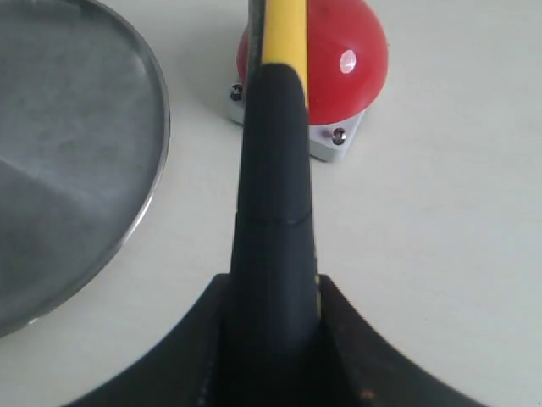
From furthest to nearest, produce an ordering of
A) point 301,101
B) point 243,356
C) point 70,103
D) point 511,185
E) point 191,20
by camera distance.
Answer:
point 191,20 > point 70,103 > point 511,185 > point 301,101 > point 243,356

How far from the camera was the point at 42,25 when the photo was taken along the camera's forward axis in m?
0.313

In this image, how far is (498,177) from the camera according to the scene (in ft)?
0.874

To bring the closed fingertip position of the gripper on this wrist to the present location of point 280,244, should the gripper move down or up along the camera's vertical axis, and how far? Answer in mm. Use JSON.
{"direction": "up", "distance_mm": 22}

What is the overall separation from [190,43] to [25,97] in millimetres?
123

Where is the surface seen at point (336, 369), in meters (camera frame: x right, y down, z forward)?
(0.012, 0.033, 0.077)

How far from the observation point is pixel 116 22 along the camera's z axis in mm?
301

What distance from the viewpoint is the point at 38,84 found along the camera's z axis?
30.2 cm

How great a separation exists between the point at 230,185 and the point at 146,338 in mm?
104

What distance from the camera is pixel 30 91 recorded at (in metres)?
0.300

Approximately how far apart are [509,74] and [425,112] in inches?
2.65

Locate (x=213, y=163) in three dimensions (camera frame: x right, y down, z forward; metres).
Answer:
(-0.037, -0.016, 0.278)

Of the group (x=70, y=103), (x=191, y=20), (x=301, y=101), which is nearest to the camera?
(x=301, y=101)

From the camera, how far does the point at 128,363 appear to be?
9.31 inches

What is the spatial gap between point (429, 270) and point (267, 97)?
0.616ft

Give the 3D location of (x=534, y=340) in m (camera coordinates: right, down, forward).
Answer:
(0.146, 0.084, 0.232)

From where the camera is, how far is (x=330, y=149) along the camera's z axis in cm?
25.5

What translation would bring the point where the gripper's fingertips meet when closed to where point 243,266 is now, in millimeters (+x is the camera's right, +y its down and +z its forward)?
(-7, -18, -35)

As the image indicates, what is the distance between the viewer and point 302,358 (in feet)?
0.257

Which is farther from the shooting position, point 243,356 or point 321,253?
point 321,253

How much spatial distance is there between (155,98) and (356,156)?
0.140m

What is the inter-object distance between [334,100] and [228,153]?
84 mm

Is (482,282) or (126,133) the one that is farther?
(126,133)

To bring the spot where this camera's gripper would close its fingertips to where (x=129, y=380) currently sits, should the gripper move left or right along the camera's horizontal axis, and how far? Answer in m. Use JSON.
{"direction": "left", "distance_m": 0.024}

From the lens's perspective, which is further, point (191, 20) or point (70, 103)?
point (191, 20)

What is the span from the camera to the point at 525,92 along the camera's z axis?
11.31 inches

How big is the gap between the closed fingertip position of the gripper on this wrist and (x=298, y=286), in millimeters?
40
